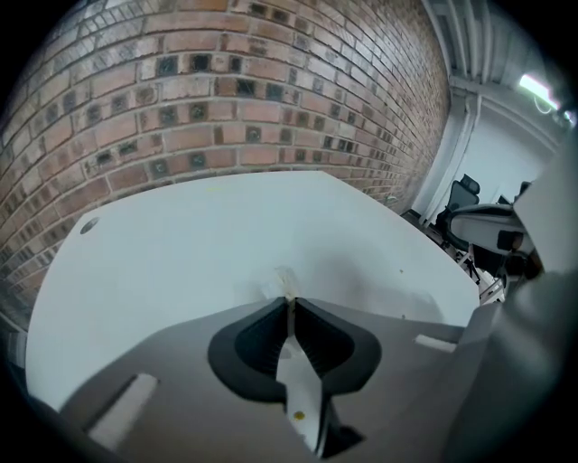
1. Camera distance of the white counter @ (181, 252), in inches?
roughly 5.6in
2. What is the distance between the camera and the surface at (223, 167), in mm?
roughly 336mm
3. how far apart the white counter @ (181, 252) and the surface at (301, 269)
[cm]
roughly 14.8cm
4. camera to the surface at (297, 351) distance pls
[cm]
roughly 10.2cm
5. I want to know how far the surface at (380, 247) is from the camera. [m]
roughly 0.194m
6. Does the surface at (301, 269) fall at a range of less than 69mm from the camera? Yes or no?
no
